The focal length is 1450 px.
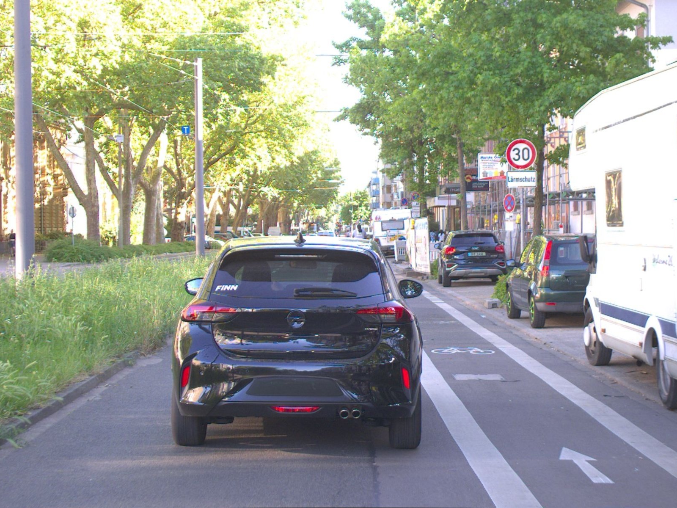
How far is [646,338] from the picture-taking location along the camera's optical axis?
13119mm

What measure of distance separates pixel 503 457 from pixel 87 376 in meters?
4.61

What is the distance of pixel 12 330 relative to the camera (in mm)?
12223

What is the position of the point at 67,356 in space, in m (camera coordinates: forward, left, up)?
(14.23, 2.66, -0.99)

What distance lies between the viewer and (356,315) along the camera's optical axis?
9117 mm

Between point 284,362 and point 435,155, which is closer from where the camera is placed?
point 284,362

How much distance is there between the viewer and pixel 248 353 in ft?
29.5

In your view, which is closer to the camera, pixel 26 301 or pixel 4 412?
pixel 4 412

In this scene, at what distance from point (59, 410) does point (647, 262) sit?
529 centimetres

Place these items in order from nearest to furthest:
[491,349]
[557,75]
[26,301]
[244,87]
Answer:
[26,301]
[491,349]
[557,75]
[244,87]

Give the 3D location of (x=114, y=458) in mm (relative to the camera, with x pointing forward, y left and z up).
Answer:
(9968, 1536, -1392)

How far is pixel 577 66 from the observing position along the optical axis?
28695mm

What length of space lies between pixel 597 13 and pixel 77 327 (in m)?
16.8

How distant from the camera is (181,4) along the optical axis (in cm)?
7573

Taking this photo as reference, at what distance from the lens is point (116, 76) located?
7546 cm

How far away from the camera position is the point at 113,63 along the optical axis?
74.2 m

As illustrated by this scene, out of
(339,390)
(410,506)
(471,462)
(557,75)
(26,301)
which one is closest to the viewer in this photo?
(410,506)

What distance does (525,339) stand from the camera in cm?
2143

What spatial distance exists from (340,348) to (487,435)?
273 cm

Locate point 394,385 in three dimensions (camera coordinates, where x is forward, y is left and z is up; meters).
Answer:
(9.04, -0.35, -0.81)

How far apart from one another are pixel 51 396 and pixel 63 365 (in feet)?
10.5

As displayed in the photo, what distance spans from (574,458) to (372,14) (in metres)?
56.5
